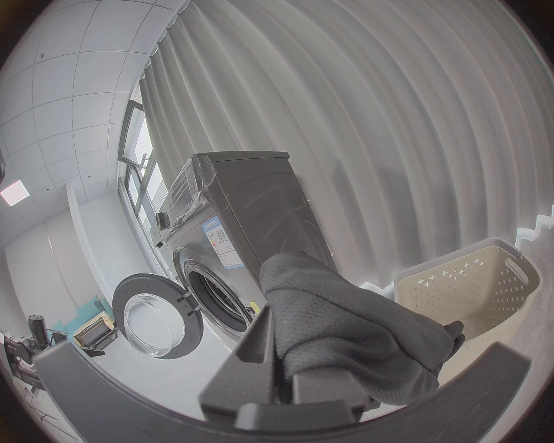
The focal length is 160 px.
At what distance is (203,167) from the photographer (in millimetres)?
268

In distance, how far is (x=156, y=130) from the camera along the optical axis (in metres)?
1.163

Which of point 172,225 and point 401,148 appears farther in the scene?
point 401,148

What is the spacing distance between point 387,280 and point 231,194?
875 millimetres

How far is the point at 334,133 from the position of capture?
573mm

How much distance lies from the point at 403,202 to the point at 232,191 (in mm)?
692

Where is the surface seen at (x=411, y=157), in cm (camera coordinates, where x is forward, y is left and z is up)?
(46.1, -53.2, 25.4)

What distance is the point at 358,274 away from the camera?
802 millimetres

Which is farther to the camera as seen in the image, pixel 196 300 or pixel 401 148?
pixel 196 300

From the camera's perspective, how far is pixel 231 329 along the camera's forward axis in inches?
20.66

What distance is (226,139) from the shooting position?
2.819 feet

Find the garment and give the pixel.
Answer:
(350, 333)

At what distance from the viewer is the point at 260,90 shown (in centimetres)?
64.2

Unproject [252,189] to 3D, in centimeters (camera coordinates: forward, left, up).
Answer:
(35.6, 5.8, 7.6)

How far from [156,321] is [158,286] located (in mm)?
154

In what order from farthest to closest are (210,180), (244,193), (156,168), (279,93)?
(156,168) → (279,93) → (244,193) → (210,180)

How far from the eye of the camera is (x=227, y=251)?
299 millimetres

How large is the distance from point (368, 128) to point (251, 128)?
58.4 centimetres
